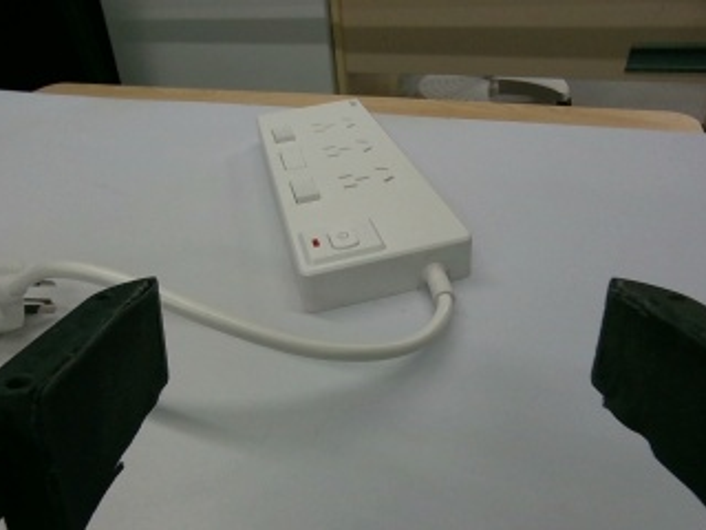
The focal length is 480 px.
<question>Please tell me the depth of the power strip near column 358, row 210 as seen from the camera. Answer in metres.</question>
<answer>0.258 m</answer>
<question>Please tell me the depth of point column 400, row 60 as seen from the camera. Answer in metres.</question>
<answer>1.470 m</answer>
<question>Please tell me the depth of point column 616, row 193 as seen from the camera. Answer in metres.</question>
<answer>0.300 m</answer>
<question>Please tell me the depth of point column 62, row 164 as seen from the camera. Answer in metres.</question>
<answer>0.399 m</answer>
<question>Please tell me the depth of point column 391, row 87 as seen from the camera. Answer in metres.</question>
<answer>1.800 m</answer>
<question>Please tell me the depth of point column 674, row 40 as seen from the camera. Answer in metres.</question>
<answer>1.202 m</answer>
